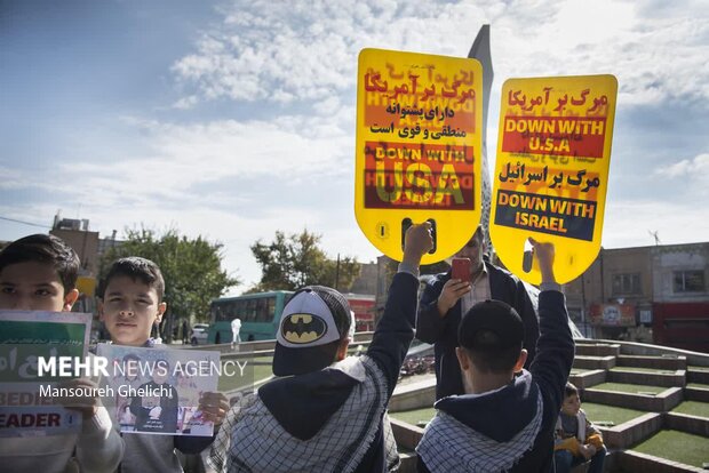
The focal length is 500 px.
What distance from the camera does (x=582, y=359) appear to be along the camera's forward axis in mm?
10562

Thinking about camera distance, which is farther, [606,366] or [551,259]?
[606,366]

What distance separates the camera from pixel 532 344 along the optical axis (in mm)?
2791

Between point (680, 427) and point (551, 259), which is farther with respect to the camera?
point (680, 427)

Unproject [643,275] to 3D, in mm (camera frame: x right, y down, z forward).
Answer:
(19103, 2610, 33031)

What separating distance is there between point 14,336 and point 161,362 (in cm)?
49

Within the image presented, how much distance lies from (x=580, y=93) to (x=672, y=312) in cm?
3273

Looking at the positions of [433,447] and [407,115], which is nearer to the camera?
[433,447]

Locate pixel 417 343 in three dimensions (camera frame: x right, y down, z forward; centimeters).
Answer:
(233, 393, 1836)

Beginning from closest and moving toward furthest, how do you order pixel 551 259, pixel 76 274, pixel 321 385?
pixel 321 385 → pixel 76 274 → pixel 551 259

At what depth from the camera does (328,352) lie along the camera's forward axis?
1.77 m

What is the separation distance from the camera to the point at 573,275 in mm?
2707

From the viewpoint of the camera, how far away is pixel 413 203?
2.84 meters

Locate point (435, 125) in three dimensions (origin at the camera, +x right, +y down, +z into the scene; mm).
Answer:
(482, -666, 2984)

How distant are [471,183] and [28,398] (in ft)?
7.65

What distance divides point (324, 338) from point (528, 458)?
32.0 inches

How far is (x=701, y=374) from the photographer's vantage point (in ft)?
32.2

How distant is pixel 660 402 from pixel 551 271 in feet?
21.6

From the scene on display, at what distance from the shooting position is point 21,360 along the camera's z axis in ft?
5.41

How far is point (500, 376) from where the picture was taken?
5.86ft

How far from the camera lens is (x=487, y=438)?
1662 mm

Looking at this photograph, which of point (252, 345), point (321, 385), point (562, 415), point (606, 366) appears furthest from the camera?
point (252, 345)

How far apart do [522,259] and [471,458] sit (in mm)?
1443
